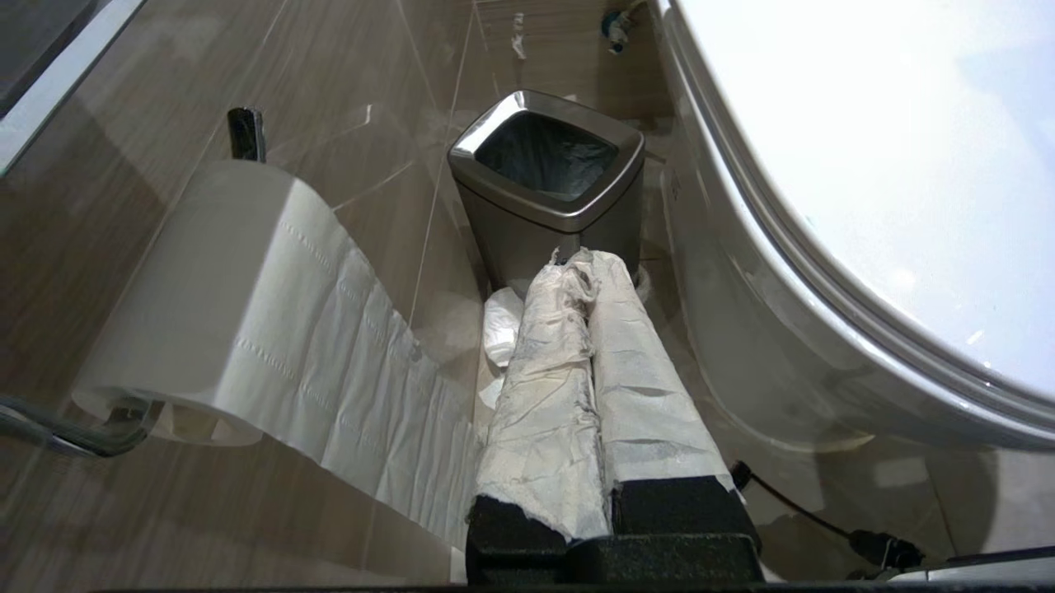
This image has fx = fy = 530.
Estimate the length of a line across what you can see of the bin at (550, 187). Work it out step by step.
Physical span: about 23.8 cm
Edges: (463, 203), (642, 172)
Span in pixels = sqrt((642 - 463)^2 + (203 - 172)^2) = 182 px
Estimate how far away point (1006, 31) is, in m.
0.424
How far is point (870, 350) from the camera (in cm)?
34.3
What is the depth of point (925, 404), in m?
0.338
